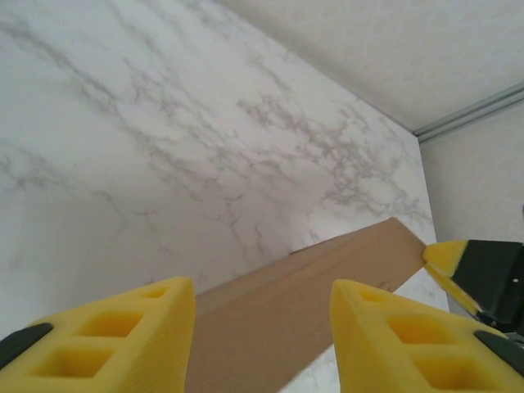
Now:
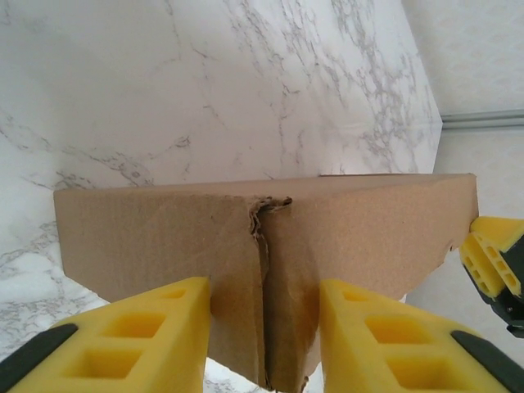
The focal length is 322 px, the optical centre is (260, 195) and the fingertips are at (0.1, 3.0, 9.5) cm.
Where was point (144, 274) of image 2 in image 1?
out of view
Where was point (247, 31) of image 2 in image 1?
[177, 176]
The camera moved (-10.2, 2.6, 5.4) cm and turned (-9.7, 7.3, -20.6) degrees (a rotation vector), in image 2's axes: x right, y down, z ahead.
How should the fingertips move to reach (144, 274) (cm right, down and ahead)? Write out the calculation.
Match in image 1: out of view, so can't triangulate
Depth by eye ≈ 12.2 cm
Right of the camera = (x − centre x) × depth ÷ focal length = (144 − 260) × 12.2 ÷ 322 = -4.4 cm
Down from the camera = (y − centre y) × depth ÷ focal length = (274 − 195) × 12.2 ÷ 322 = 3.0 cm
From the fingertips = (right, down, depth) − fingertips = (-4.4, 3.0, 12.2) − (0.1, 3.0, 9.5) = (-4.5, 0.0, 2.7) cm
Between the fingers? no
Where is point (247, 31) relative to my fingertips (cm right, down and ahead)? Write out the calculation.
Match in image 1: (177, 176)
Lens distortion: small
Without the rotation = (177, 176) rotated by (9.7, -7.3, 20.6) degrees = (152, 81)
Shift in x = 152 − 247 = -95 px
Pixels from centre = 152 − 260 = -108 px
Depth = (focal length × move right − pixels from centre × move ahead) ÷ shift = (322 × (-10.2) − (-108) × 5.4) ÷ (-95) = (-3284.4 − (-583.2)) ÷ (-95) = -2701.2 ÷ (-95) = 28.4 cm
Right of the camera = (x − centre x) × depth ÷ focal length = (247 − 260) × 28.4 ÷ 322 = -1.1 cm
Down from the camera = (y − centre y) × depth ÷ focal length = (31 − 195) × 28.4 ÷ 322 = -14.5 cm
From the fingertips = (right, down, depth) − fingertips = (-1.1, -14.5, 28.4) − (0.1, 3.0, 9.5) = (-1.2, -17.5, 18.9) cm
Between the fingers? no
